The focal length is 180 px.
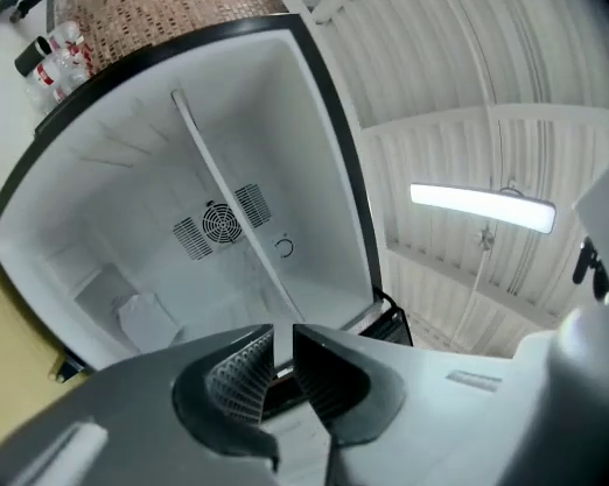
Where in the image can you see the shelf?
(229, 211)

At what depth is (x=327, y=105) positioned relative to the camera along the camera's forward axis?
0.217m

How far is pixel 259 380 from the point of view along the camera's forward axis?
78mm

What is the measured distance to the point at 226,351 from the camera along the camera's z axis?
0.201ft

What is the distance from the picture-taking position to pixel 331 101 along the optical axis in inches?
8.44

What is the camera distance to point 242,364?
0.215 feet
